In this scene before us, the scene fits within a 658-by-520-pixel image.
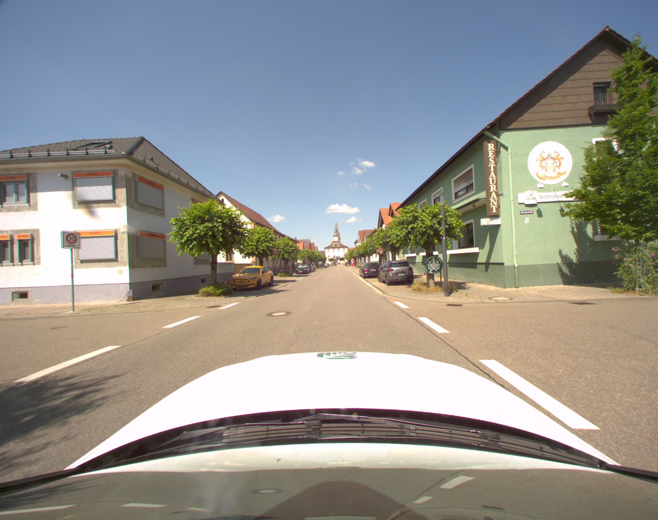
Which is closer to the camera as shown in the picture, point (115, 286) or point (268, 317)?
point (268, 317)

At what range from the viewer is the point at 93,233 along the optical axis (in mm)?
11921

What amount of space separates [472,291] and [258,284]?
1249 cm

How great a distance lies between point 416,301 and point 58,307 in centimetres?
1562

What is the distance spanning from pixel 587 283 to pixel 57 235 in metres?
25.3

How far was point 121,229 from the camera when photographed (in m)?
12.0

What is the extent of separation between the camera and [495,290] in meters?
11.3

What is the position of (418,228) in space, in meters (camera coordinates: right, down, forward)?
(4.09, -1.46, 11.93)

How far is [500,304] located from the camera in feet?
27.1

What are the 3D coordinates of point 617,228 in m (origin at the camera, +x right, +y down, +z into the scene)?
(10.22, -1.08, 8.87)

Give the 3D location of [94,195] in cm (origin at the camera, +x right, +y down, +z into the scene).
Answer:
(-1165, -305, 1198)

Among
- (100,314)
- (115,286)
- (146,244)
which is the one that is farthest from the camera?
(146,244)

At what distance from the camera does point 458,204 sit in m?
15.9

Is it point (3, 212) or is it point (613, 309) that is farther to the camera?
point (3, 212)

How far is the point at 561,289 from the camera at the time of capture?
1048cm

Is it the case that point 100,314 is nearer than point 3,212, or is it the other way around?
point 100,314

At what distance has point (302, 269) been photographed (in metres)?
37.8

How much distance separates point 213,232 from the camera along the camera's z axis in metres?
11.9

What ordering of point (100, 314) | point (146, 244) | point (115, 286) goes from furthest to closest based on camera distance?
1. point (146, 244)
2. point (115, 286)
3. point (100, 314)

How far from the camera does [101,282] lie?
12006 millimetres

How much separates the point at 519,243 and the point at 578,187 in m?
3.73

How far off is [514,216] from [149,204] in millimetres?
18482

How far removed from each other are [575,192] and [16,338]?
18202 mm
